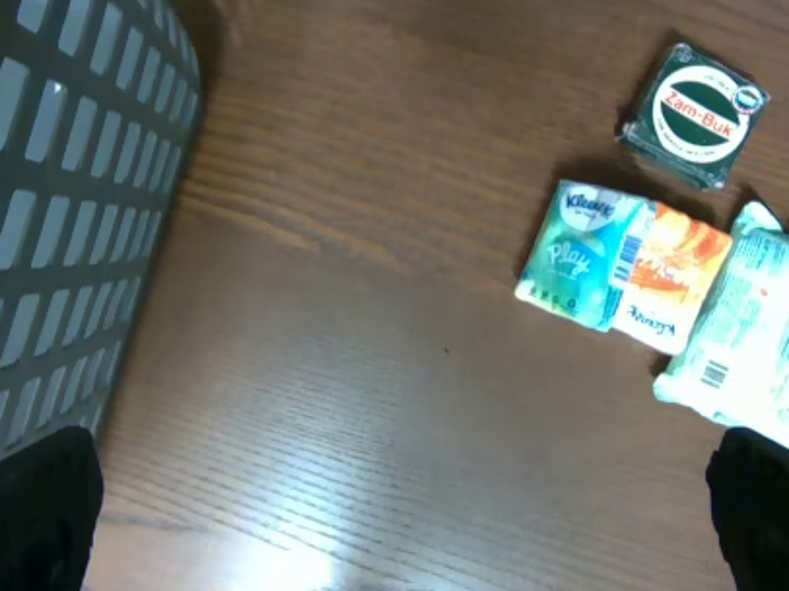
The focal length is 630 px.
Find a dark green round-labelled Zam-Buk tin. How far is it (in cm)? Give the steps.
Position in the image: (702, 104)
Edges: (668, 165), (725, 66)
Apparent size = sqrt((725 - 668)^2 + (165 - 66)^2) = 114 px
Actual size ≈ 6.6 cm
Distance from the camera = focal length * actual size / apparent size = 630 * 6.6 / 114 = 36.5 cm
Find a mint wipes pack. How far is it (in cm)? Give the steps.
Position in the image: (595, 224)
Edges: (559, 315), (609, 191)
Apparent size = sqrt((609 - 559)^2 + (315 - 191)^2) = 134 px
Actual size ≈ 7.3 cm
Distance from the camera = focal length * actual size / apparent size = 630 * 7.3 / 134 = 34.3 cm
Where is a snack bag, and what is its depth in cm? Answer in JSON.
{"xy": [737, 376], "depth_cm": 34.8}
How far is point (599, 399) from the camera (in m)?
0.38
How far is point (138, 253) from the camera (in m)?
0.34
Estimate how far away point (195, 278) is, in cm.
38.4
